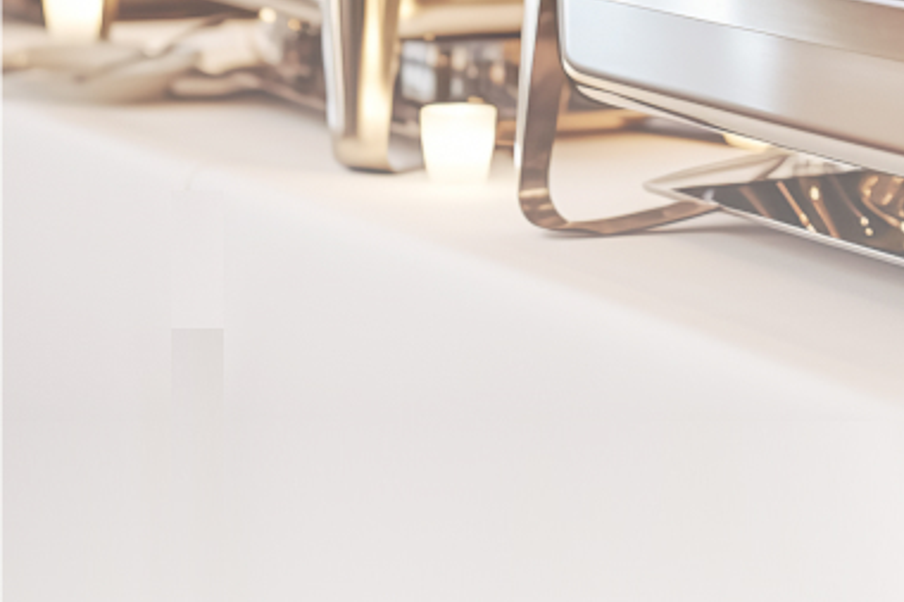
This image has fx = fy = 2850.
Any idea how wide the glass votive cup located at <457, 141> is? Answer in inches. 2.3 in
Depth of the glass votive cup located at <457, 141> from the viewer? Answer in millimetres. 2334 mm
